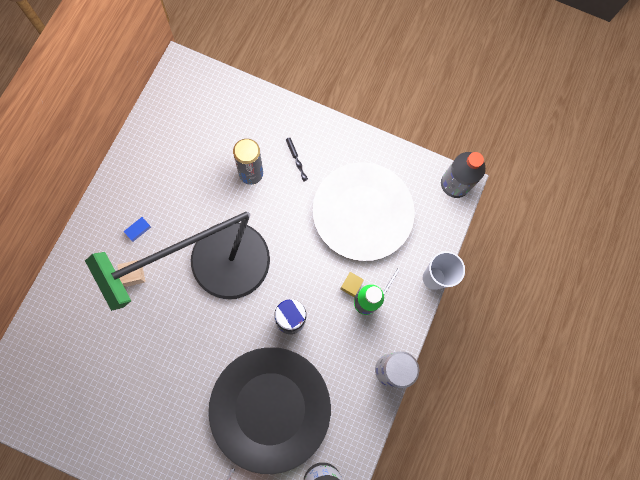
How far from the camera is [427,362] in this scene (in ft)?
6.128

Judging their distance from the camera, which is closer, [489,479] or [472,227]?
[489,479]

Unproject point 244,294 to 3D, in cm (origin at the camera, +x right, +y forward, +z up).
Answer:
(-15.4, 117.8, -11.1)

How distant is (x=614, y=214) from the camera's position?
2.015m

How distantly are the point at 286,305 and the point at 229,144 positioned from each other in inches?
15.85

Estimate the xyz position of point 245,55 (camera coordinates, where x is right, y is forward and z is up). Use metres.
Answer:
(-0.270, 2.091, 0.669)

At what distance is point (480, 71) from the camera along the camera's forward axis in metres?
2.120

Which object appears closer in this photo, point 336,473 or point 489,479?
point 336,473

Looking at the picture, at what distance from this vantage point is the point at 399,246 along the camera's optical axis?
3.958ft

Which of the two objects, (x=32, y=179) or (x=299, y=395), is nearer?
(x=32, y=179)

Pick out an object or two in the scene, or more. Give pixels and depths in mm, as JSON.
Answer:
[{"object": "cube", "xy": [132, 277], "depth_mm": 1151}, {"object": "jar", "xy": [290, 316], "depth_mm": 1083}]

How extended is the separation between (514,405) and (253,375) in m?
1.061

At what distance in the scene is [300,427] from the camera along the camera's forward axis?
1134 mm

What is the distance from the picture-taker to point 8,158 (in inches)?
36.72

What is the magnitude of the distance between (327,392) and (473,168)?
0.527m

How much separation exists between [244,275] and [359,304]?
245 millimetres

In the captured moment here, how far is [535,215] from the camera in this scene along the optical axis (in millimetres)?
2000

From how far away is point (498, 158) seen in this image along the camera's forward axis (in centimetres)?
204.3
